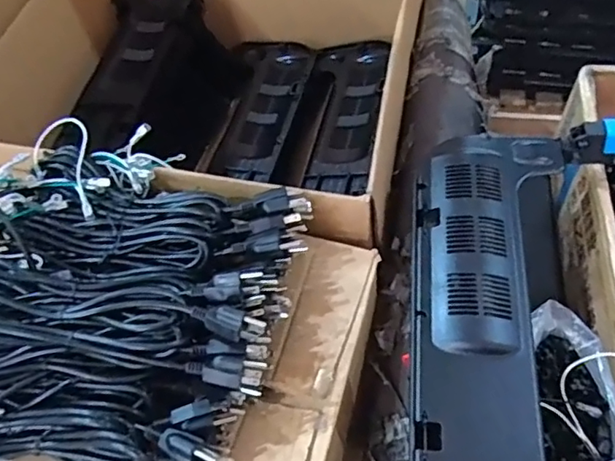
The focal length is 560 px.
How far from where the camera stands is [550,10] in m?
1.66

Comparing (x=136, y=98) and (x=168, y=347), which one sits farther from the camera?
(x=136, y=98)

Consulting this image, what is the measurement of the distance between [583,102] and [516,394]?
0.45 metres

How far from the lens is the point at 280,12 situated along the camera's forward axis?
1078 mm

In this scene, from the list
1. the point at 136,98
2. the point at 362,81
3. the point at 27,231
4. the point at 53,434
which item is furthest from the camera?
the point at 362,81

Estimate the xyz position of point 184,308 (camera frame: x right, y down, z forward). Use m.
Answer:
(-0.110, 0.069, 0.503)

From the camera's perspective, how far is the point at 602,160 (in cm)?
67.9

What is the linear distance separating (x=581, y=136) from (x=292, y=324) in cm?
40.0

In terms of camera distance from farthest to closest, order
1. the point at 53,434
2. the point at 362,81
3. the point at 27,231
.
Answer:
the point at 362,81
the point at 27,231
the point at 53,434

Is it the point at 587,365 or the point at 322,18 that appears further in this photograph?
the point at 322,18

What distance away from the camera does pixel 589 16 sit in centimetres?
167.2

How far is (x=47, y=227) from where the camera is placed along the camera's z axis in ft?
1.91

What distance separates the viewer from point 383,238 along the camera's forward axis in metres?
0.67

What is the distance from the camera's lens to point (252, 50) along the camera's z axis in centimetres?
106.6

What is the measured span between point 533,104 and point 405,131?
1.24 metres

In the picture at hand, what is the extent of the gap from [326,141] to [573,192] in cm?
37.7

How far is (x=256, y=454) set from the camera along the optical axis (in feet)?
1.70

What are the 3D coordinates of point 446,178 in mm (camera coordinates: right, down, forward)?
(158, -60, 643)

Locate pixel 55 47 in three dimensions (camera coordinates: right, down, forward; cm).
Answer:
(-40.8, -29.7, 91.1)

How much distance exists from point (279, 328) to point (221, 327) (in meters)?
0.11

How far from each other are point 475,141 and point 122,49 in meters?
0.60

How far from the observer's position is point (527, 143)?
0.68 metres
